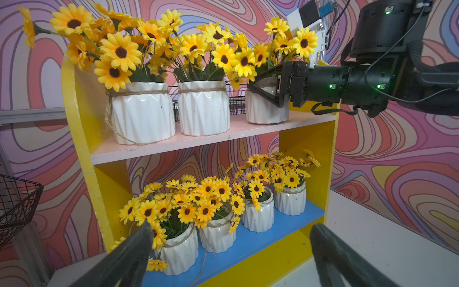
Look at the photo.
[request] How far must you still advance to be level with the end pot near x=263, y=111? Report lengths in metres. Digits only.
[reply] 0.239
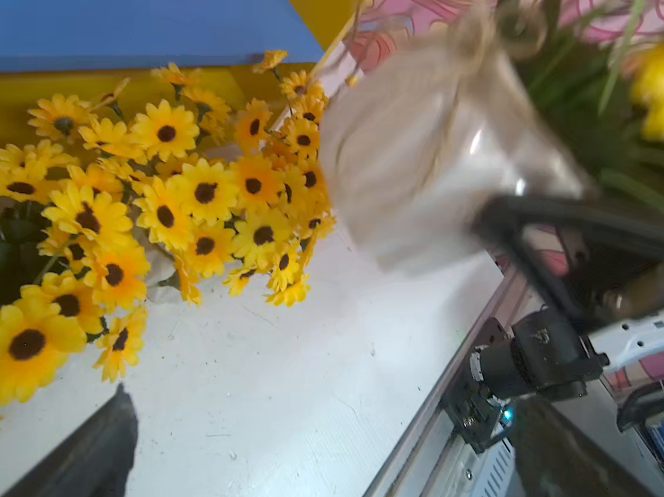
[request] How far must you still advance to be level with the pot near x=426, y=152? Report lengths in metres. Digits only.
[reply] 0.069
